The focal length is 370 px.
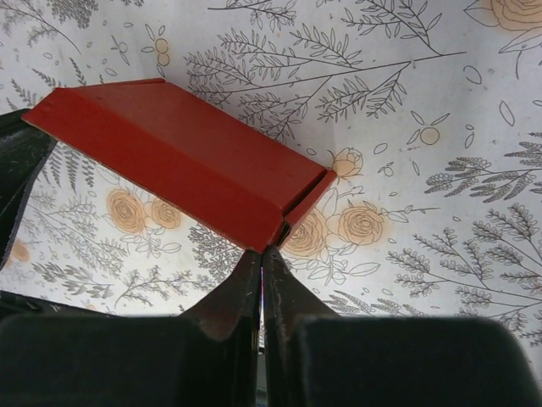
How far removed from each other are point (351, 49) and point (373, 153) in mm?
56

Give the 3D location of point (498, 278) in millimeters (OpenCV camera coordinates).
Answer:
(128, 42, 206)

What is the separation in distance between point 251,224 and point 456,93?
0.122 metres

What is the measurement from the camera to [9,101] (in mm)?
301

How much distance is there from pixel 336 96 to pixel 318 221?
0.078 metres

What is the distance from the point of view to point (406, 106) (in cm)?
19.2

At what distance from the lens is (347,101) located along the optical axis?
0.661ft

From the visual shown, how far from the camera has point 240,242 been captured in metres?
0.138

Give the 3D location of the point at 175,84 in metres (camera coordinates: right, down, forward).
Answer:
(-0.062, -0.077, 0.237)

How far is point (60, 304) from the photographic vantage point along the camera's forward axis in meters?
0.388

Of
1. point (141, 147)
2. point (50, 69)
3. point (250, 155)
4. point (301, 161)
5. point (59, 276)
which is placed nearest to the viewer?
point (141, 147)

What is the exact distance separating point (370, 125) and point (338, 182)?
3.8 centimetres

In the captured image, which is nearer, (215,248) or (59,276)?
(215,248)

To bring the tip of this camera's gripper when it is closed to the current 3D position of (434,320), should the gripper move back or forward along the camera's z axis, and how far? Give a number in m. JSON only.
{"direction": "back", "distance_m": 0.115}

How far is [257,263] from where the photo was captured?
119mm

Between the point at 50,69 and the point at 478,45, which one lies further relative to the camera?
the point at 50,69

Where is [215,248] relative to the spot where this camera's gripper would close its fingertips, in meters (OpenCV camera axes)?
(-0.038, 0.014, 0.127)

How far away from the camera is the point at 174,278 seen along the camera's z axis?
1.000 ft

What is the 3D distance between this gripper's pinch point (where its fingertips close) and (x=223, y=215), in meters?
0.022

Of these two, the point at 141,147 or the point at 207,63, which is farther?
the point at 207,63

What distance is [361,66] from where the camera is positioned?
19.3cm

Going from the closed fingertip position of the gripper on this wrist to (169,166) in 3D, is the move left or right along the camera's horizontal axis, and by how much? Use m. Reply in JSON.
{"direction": "left", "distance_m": 0.039}

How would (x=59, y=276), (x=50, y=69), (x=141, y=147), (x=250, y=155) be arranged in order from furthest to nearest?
(x=59, y=276) → (x=50, y=69) → (x=250, y=155) → (x=141, y=147)

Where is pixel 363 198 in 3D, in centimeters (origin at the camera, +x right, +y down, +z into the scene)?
(5.5, -0.3, 21.8)

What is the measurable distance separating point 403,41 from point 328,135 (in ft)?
0.199

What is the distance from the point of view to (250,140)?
0.206 metres

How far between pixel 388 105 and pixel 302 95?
1.86 inches
